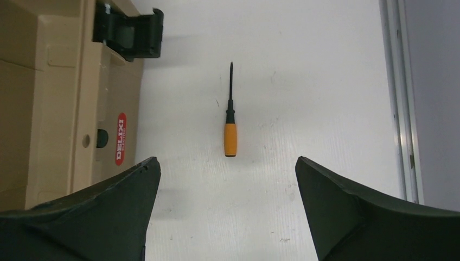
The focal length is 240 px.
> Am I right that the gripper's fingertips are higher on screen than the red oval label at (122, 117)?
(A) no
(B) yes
(A)
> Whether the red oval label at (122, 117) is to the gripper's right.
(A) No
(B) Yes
(A)
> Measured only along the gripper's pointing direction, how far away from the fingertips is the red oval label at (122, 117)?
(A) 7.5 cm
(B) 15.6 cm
(B)
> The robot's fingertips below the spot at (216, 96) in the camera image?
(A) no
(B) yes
(B)
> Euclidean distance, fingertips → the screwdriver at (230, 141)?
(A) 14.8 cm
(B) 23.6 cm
(B)
